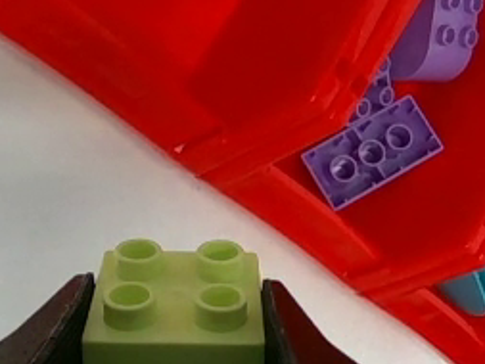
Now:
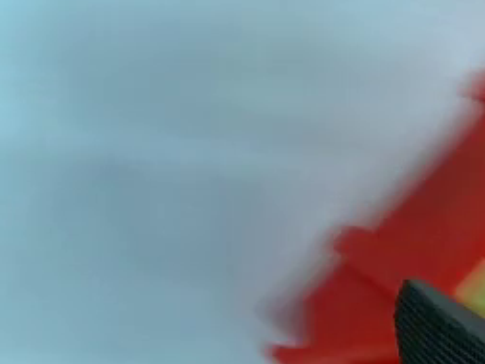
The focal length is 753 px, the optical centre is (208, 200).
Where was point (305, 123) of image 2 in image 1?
out of view
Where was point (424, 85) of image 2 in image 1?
out of view
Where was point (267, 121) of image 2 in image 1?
out of view
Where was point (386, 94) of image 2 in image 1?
out of view
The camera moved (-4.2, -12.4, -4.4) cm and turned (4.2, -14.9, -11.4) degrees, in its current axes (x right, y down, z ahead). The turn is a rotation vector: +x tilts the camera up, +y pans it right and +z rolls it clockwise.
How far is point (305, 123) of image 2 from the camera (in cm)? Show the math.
Same point in image 1: out of view, so can't triangulate
Depth by eye ≈ 29.9 cm
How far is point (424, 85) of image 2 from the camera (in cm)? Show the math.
Same point in image 1: out of view, so can't triangulate
Depth by eye ≈ 30.9 cm
